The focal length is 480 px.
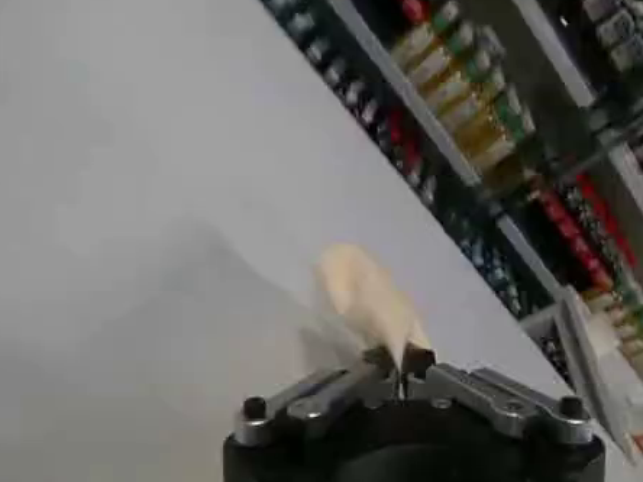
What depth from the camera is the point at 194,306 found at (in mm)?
232

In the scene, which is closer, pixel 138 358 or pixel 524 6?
pixel 138 358

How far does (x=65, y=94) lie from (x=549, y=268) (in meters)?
1.404

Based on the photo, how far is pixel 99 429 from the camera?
0.173 metres

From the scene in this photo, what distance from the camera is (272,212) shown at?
325 millimetres

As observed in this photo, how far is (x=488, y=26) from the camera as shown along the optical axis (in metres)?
1.415

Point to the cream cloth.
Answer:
(367, 300)

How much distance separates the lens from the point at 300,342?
276 mm

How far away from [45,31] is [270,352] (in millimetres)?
197

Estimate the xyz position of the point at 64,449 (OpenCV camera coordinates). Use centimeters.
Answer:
(-8.2, 6.7, 16.2)

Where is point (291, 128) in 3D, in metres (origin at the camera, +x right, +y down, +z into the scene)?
(-0.024, -0.097, 0.413)

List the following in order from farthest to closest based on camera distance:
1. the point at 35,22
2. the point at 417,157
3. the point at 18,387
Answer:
the point at 417,157 > the point at 35,22 > the point at 18,387

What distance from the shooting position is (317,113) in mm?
472

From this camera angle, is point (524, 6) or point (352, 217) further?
point (524, 6)

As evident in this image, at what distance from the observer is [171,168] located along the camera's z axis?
0.884 feet

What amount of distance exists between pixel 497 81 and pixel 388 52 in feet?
0.965

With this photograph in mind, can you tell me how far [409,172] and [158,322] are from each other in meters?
1.210

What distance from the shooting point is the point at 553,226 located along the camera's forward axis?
1.357 m
